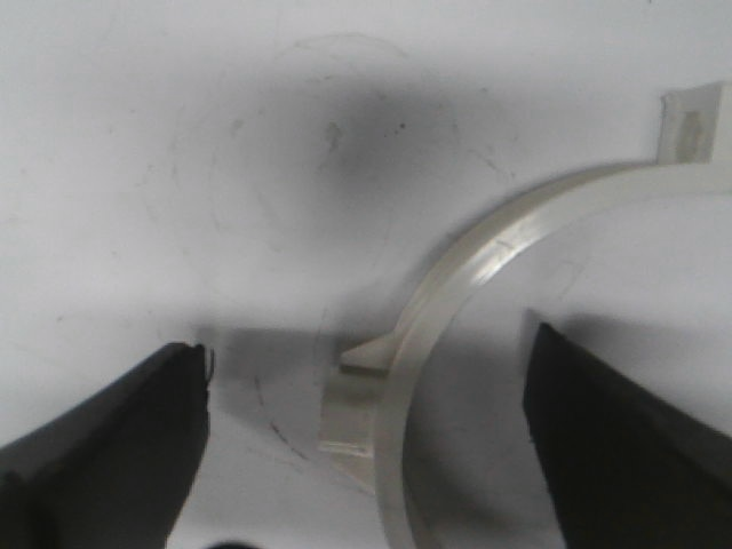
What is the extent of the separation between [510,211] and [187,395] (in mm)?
77

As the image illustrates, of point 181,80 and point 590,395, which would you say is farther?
point 181,80

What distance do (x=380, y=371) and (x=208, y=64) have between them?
0.255ft

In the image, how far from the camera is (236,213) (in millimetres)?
128

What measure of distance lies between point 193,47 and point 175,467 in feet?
0.285

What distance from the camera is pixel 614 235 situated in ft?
0.420

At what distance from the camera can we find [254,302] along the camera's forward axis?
13.1cm

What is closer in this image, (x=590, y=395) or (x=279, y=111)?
(x=590, y=395)

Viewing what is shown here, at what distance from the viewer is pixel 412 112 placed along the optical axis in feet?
0.412

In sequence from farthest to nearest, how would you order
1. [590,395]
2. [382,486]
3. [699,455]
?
[382,486] > [590,395] > [699,455]

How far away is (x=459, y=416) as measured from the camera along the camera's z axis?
134mm

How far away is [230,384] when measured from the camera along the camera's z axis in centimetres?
13.3

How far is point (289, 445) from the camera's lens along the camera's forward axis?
135mm

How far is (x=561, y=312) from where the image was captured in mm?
130

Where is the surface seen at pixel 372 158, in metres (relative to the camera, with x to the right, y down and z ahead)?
(0.001, -0.021, 0.127)

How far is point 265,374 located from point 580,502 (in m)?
0.072

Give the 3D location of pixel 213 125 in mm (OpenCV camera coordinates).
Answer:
(-34, -28, 126)

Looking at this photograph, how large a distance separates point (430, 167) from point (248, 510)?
0.304ft

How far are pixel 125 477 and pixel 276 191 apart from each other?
6.7 centimetres

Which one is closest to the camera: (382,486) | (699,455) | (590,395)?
(699,455)

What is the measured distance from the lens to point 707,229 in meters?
0.128

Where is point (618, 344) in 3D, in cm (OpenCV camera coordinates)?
(5.8, 2.2, 13.1)

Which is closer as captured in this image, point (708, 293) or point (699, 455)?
point (699, 455)
